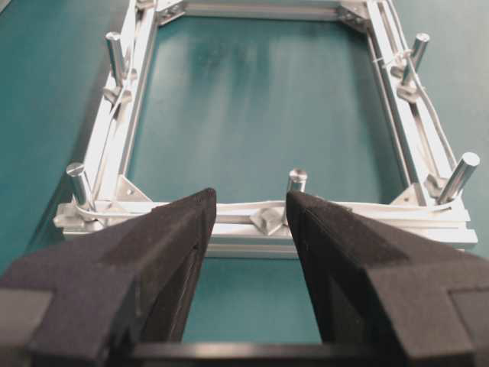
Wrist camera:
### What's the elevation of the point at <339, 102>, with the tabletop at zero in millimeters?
approximately 0 millimeters

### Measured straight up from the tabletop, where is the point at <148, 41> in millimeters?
approximately 18 millimeters

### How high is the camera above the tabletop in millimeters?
approximately 324 millimeters

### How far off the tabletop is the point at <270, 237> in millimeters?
approximately 26 millimeters

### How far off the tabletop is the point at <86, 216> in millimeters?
approximately 30 millimeters

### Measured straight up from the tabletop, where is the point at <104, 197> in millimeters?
approximately 19 millimeters

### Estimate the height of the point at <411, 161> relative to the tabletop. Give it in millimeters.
approximately 19 millimeters

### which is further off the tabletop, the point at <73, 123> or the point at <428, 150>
the point at <428, 150>

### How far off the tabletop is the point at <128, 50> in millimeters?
approximately 21 millimeters

